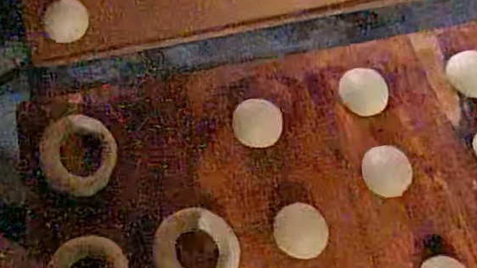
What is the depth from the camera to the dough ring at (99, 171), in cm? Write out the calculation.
Opposite edges: (77, 113), (77, 197)
Physical size across the view ≈ 8.0 cm
Size in the image = 197 - 113 = 84 px
Focal length ≈ 560 px
Depth = focal length * physical size / size in the image = 560 * 8.0 / 84 = 53.3 cm
